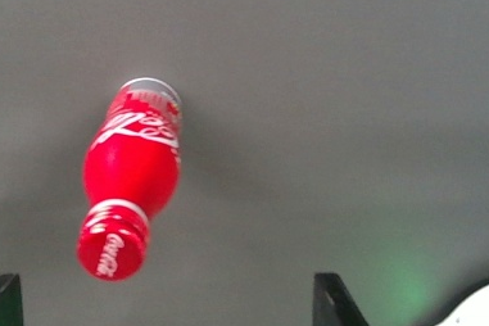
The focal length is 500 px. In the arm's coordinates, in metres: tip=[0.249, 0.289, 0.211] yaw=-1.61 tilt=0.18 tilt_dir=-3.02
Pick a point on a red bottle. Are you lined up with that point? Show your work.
Red bottle: at (131, 162)
Spot straight below the gripper: (169, 138)
Error right in the picture ≈ -0.019 m
Error up in the picture ≈ -0.002 m
Picture right, in the arm's axes = (cos(yaw), sin(yaw)) = (cos(-1.61), sin(-1.61)) = (-0.039, -0.999)
Picture up, in the arm's axes = (-sin(yaw), cos(yaw)) = (0.999, -0.039)
Move = error right × picture right + error up × picture up = -0.019 × (-0.039, -0.999) + (-0.002) × (0.999, -0.039) = (-0.001, 0.019) m
Goal = tip + move = (0.249, 0.289) + (-0.001, 0.019) = (0.248, 0.308) m
Length of the move = √((-0.001)² + 0.019²) = 0.019 m
Lined up (within 0.02 m)? 0.019 < 0.02, so yes
